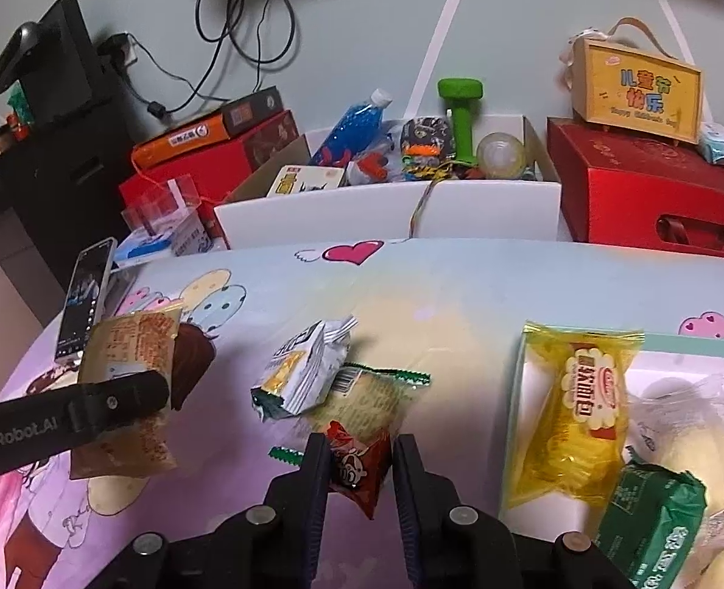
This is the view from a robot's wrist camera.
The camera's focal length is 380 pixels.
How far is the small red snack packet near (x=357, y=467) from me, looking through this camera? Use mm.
105 mm

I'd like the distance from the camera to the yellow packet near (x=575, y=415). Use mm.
138 mm

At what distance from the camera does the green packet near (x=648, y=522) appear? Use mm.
84 mm

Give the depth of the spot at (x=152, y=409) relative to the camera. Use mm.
141 mm

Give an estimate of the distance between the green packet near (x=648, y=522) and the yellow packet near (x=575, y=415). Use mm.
60 mm

